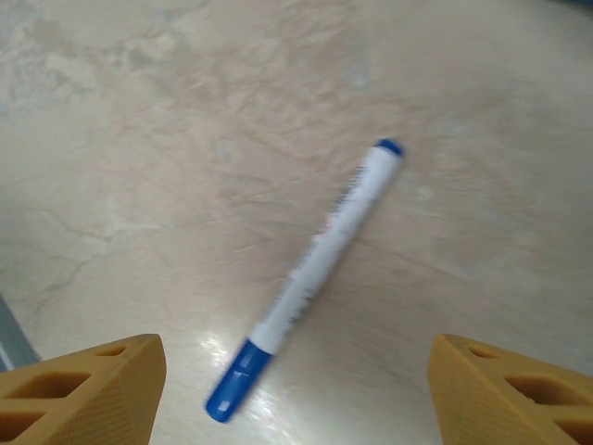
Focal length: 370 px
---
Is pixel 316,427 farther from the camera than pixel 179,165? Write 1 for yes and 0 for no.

0

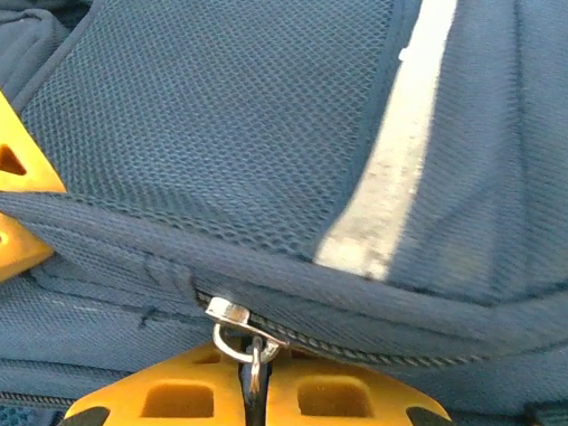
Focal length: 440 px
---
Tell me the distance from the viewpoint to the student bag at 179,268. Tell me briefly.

Seen from the camera, the student bag at 179,268 lies at a depth of 69 mm.

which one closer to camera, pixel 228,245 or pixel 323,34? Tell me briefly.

The nearer to the camera, of pixel 228,245 and pixel 323,34, is pixel 228,245.

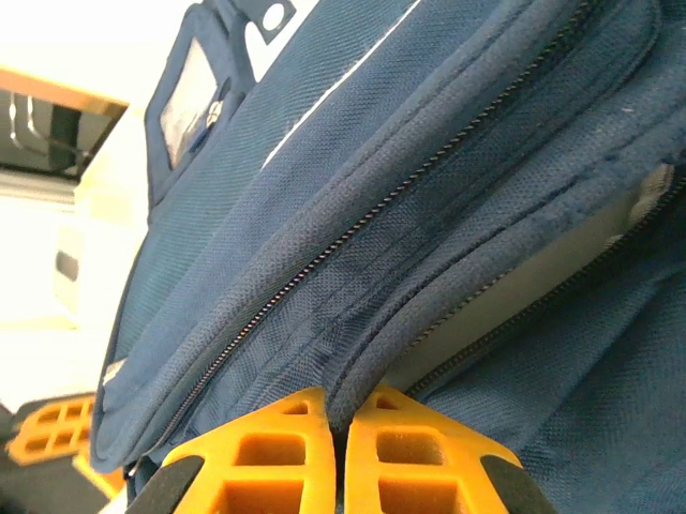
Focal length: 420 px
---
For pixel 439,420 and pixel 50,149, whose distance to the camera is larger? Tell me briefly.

Out of pixel 439,420 and pixel 50,149, the one further from the camera is pixel 50,149.

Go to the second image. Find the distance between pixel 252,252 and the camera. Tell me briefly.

The estimated depth of pixel 252,252 from the camera is 66 mm.

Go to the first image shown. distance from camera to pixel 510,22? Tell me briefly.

The camera sees pixel 510,22 at a depth of 165 mm.

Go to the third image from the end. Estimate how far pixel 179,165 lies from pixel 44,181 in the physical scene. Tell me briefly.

A straight line from pixel 44,181 to pixel 179,165 would be 84 mm long.

